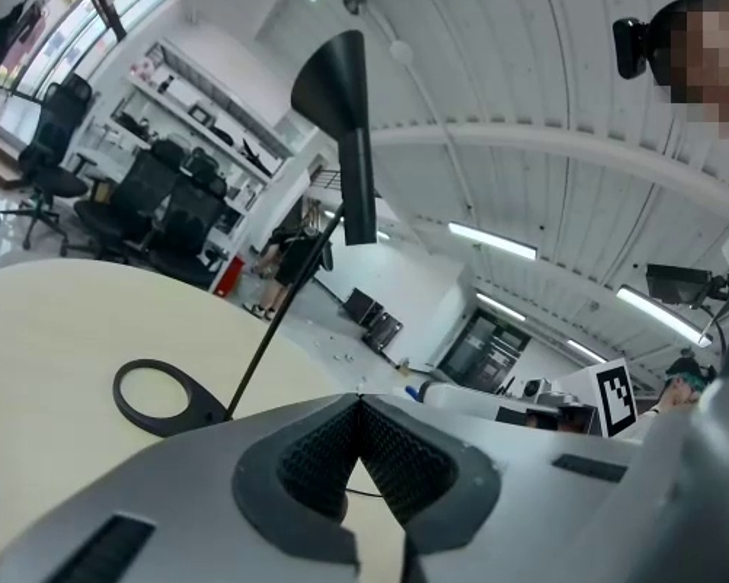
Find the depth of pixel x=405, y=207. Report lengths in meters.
4.04 m

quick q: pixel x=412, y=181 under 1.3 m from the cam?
no

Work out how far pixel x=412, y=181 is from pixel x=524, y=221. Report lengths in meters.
1.73 m

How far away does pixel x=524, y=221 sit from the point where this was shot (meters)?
2.30 m

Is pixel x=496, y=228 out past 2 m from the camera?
yes

